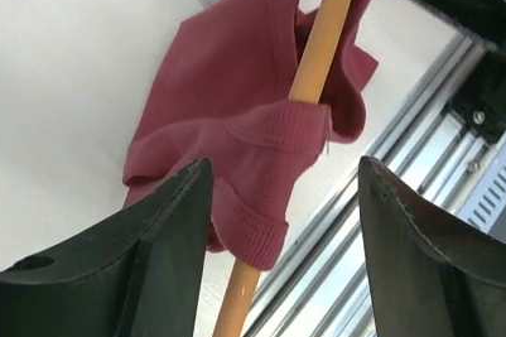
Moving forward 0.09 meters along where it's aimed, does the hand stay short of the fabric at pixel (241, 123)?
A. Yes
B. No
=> B
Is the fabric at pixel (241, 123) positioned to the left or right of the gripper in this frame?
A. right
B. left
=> B
